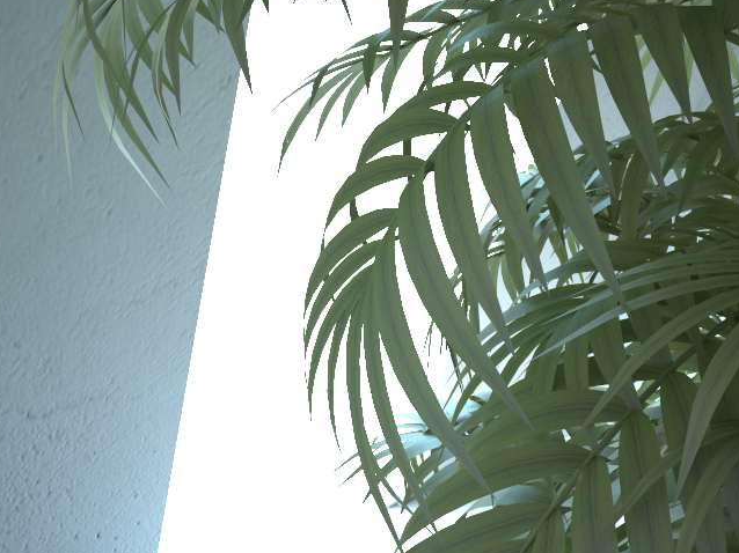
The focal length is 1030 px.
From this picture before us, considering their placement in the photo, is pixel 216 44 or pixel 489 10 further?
pixel 216 44

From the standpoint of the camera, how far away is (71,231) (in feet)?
4.61

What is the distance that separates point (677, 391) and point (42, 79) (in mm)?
999

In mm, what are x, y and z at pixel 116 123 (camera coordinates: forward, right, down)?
(1321, -316, -191)

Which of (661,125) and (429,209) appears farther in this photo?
(429,209)

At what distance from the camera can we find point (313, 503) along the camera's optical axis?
2730mm

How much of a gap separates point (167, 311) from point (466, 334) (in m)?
1.32

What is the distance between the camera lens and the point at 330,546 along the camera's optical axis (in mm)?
2529

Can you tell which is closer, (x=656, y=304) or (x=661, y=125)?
(x=656, y=304)

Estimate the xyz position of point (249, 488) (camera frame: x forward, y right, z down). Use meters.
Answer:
(2.81, -0.33, 0.58)

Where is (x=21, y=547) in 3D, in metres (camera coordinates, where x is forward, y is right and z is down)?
(1.86, -0.63, 0.49)

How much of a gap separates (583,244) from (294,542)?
91.4 inches

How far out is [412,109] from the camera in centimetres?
43

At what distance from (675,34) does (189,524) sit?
8.12ft

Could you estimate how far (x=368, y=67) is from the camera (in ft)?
1.89

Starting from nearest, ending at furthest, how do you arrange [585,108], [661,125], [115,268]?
[585,108]
[661,125]
[115,268]

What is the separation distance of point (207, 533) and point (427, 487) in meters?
2.00

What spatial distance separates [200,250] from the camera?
1575 mm

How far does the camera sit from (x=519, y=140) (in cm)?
194

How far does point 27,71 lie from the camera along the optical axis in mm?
1202

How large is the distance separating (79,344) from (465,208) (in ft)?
4.27

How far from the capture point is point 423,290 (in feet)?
1.22

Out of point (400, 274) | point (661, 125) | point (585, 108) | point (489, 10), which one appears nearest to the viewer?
point (585, 108)
